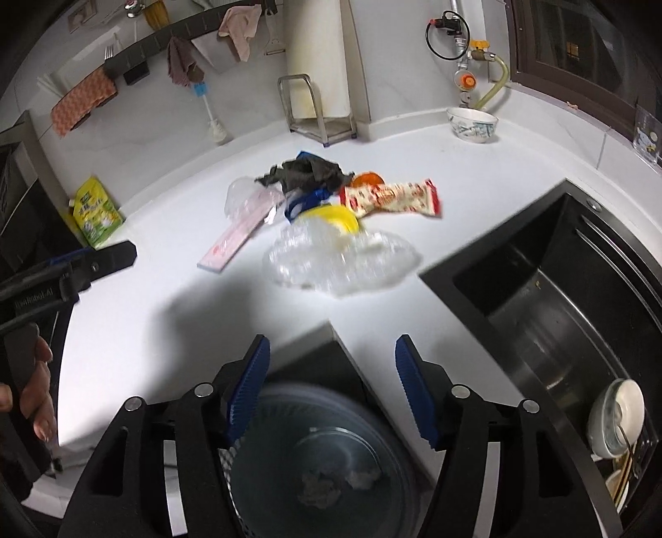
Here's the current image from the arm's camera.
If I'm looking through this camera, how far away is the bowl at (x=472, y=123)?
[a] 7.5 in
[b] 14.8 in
[b]

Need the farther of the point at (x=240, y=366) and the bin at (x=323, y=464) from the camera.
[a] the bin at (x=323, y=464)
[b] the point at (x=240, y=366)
[a]

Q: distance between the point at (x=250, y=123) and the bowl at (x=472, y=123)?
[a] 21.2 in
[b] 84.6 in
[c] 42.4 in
[a]

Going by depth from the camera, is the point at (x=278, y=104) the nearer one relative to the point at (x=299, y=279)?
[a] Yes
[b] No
[b]

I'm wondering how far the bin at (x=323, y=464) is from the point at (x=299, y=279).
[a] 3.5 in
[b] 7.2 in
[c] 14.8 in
[c]

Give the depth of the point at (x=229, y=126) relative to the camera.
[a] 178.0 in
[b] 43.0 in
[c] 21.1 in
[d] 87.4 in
[c]

